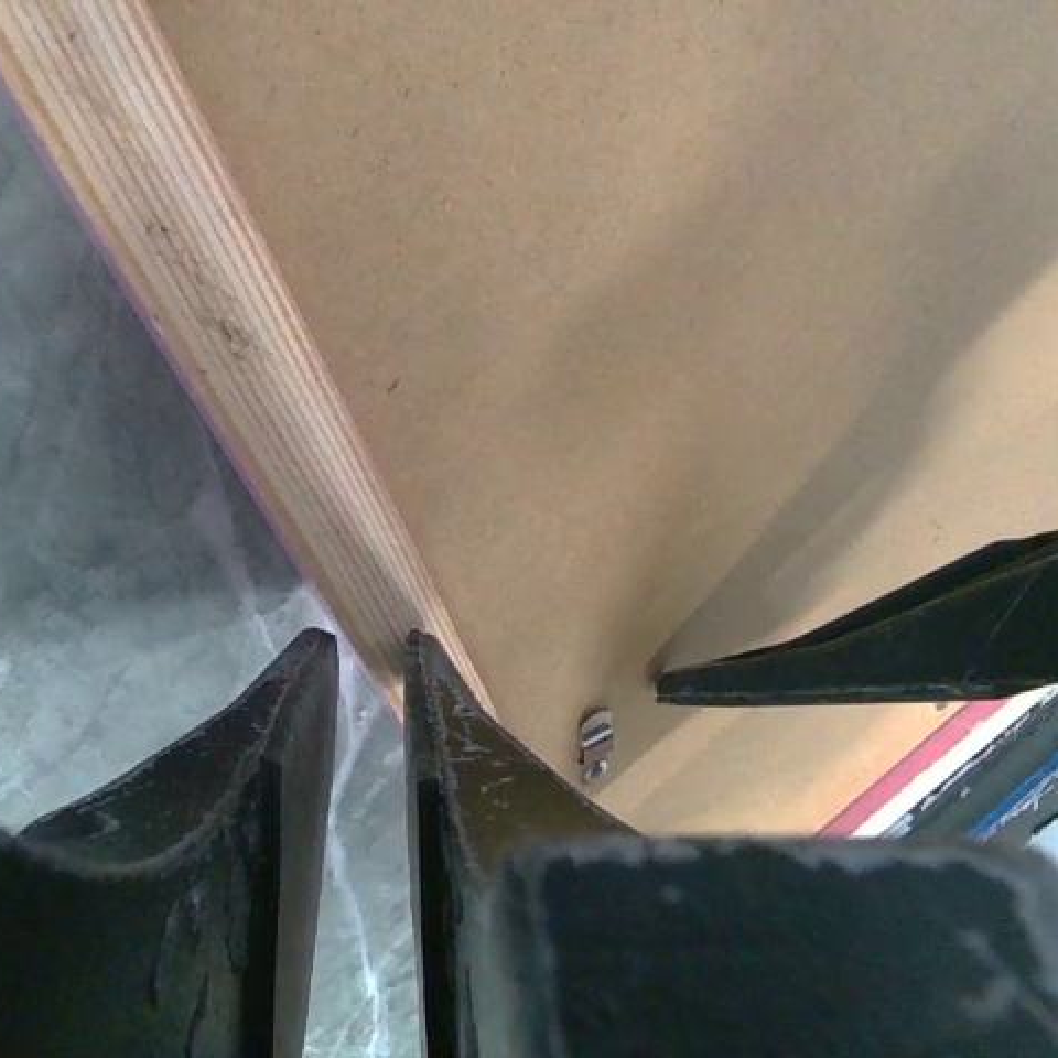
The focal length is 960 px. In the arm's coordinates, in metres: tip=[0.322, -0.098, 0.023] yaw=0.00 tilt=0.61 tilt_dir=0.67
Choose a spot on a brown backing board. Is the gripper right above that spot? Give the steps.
Brown backing board: at (801, 296)
Going straight down, the gripper lands at: (366, 646)
Gap right in the picture ≈ 0.088 m
Gap up in the picture ≈ 0.043 m
Picture right, in the arm's axes = (cos(yaw), sin(yaw)) = (cos(0.00), sin(0.00)) = (1.000, 0.000)
Picture up, in the arm's axes = (-sin(yaw), cos(yaw)) = (0.000, 1.000)
Move = gap right · picture right + gap up · picture up = 0.088 · (1.000, 0.000) + 0.043 · (0.000, 1.000) = (0.088, 0.043) m
Target = tip + move = (0.322, -0.098) + (0.088, 0.043) = (0.410, -0.055) m
Length of the move = √(0.088² + 0.043²) = 0.098 m
Lined up (within 0.02 m)? 0.098 ≥ 0.02, so no
